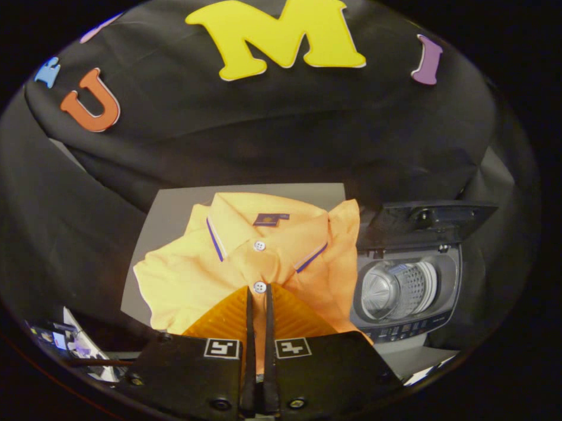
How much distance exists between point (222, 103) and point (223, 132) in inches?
4.86

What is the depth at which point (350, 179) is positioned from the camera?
30.51 inches

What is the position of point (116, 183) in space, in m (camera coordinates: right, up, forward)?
(-0.819, 0.160, 0.684)

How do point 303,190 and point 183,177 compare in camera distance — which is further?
point 183,177

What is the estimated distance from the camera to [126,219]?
76.7cm

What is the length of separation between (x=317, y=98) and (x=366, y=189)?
1.938 ft

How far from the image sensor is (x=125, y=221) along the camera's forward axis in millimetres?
758

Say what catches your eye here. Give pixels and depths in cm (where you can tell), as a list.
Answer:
- metal drum (398, 289)
- small grey washing machine (405, 316)
- grey board (173, 215): 27.0 cm
- orange polo shirt (245, 257)

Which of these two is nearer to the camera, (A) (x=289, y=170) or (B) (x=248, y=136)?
(B) (x=248, y=136)

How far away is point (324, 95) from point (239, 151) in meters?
0.349

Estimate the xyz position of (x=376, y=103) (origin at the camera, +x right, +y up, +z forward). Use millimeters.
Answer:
(286, 348, 411)

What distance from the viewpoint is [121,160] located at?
1.813 ft

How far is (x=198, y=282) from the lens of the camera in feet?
0.461

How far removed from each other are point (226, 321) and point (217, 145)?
603 mm

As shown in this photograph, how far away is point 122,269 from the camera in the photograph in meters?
0.706

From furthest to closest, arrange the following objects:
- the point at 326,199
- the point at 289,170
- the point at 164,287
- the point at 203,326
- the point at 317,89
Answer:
1. the point at 289,170
2. the point at 317,89
3. the point at 326,199
4. the point at 164,287
5. the point at 203,326

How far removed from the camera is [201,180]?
0.757m

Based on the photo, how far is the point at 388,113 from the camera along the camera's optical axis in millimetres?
442
